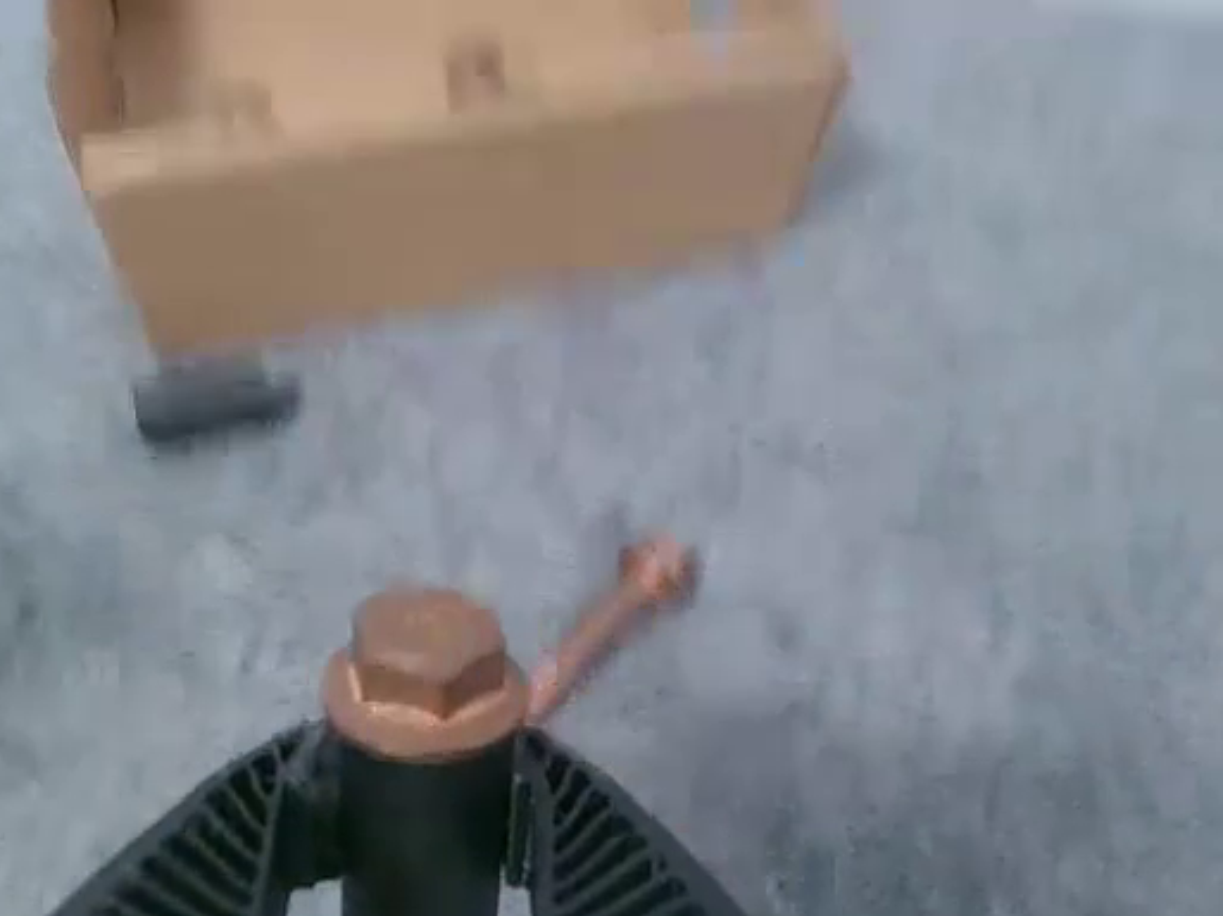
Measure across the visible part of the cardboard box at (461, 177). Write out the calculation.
Physical size ≈ 18.9 cm
Edges: (79, 177), (807, 177)
Apparent size = 807 − 79 = 728 px
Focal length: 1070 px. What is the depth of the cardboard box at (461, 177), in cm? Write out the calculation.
Depth = focal length × physical size / apparent size = 1070 × 18.9 / 728 = 27.8 cm
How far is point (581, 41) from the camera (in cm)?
38.0
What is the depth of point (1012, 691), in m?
0.255
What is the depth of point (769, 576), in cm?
27.1
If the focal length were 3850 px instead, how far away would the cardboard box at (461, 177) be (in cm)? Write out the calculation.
Depth = focal length × physical size / apparent size = 3850 × 18.9 / 728 = 100.0 cm
